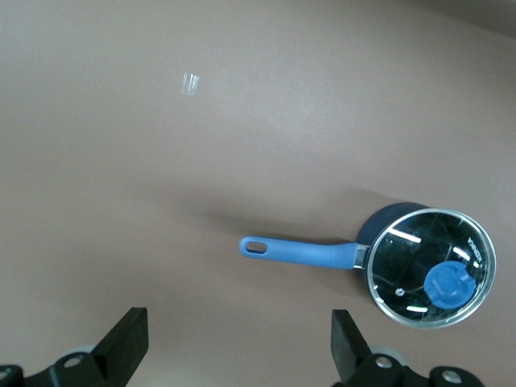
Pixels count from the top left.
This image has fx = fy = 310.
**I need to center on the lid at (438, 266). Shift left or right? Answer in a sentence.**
Relative to my fingers, the lid at (438, 266) is on my right.

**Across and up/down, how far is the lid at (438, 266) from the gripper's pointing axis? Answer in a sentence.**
The sideways and vertical offset from the gripper's axis to the lid at (438, 266) is 22.5 centimeters to the right and 4.0 centimeters down.

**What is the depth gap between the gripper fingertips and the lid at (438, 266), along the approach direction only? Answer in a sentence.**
The fingertips would draw even with the lid at (438, 266) after a forward move of 20.8 centimeters.

